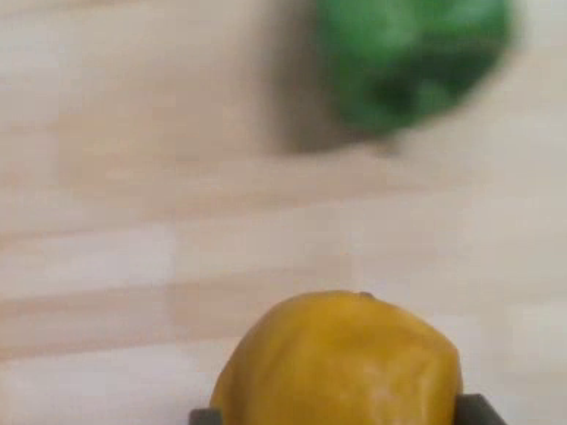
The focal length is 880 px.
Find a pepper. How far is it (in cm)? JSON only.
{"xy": [415, 22], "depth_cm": 27.9}
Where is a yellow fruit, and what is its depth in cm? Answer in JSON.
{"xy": [337, 393], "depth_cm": 16.8}
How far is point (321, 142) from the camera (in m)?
0.338
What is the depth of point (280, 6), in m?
0.348
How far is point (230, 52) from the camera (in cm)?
34.9
